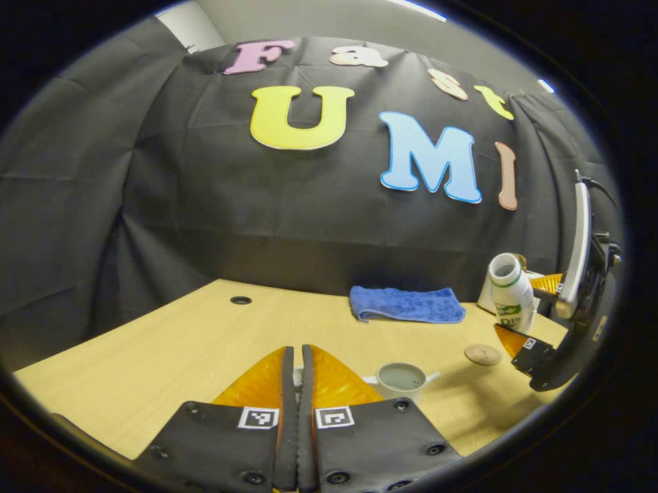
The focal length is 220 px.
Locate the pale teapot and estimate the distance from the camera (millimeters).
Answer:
(401,378), 220 millimeters

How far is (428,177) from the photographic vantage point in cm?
64.1

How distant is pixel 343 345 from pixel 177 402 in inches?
12.62

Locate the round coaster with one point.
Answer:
(482, 354)

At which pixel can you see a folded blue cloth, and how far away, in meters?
(407,305), 0.582 meters

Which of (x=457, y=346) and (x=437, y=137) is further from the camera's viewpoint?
(x=437, y=137)

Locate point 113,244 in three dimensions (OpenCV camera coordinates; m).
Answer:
(-0.802, -0.017, 0.527)

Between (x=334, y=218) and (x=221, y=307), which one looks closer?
(x=221, y=307)

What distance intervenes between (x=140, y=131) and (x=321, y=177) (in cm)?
77.6

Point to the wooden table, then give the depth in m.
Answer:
(161, 355), 0.224 m

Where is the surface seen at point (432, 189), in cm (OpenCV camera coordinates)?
(34.8, -21.2, 64.6)

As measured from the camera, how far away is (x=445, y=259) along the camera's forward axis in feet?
2.23

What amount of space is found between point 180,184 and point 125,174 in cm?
27.9

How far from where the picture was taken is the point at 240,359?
0.29m

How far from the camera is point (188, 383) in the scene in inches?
7.41

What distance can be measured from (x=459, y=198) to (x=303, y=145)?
0.55 meters

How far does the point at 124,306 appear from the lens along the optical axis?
57.5cm

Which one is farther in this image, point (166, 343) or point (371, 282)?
point (371, 282)

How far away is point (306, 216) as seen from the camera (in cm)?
65.4

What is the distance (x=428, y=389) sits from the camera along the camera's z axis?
24.6cm

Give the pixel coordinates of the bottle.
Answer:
(511,293)

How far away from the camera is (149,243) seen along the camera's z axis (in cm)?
59.5
